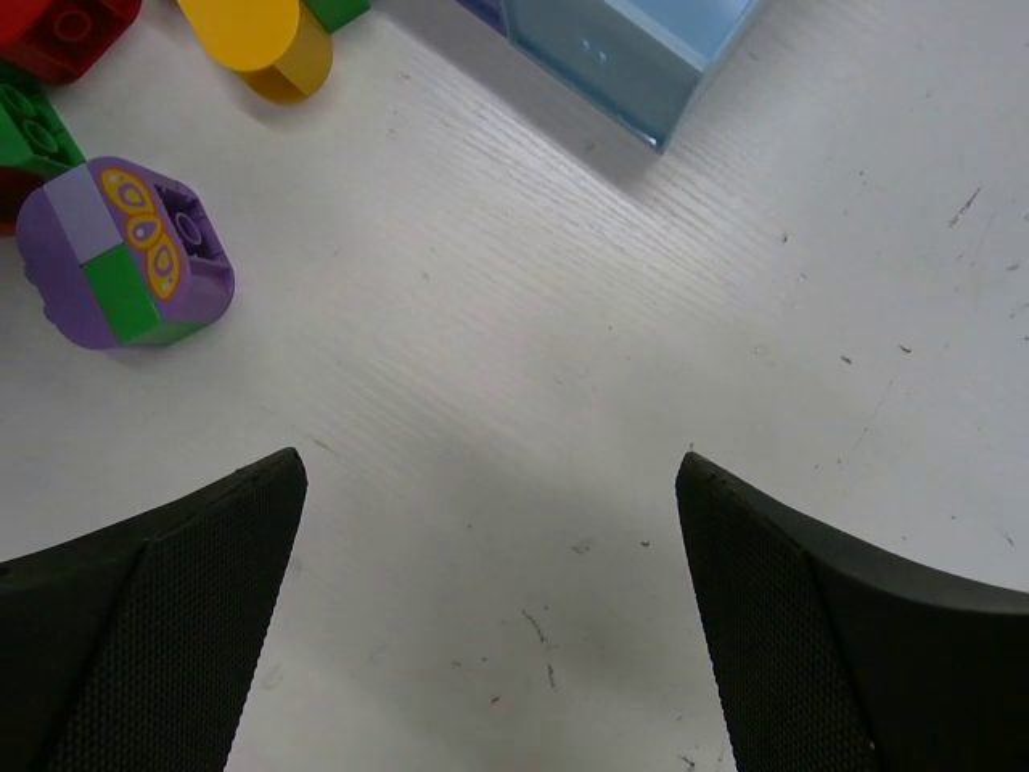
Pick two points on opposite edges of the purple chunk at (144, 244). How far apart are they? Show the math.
Actual size ~ 6.6 cm
Edge pixels: (41, 296), (205, 214)
Apparent size = sqrt((205 - 41)**2 + (296 - 214)**2) = 183 px
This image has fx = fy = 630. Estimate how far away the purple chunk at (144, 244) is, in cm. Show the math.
Depth = focal length * actual size / apparent size = 630 * 6.6 / 183 = 22.7 cm
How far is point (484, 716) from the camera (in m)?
0.264
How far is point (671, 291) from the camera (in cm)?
24.4
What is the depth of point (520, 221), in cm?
24.6
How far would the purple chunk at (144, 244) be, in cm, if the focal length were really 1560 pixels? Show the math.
Depth = focal length * actual size / apparent size = 1560 * 6.6 / 183 = 56.3 cm
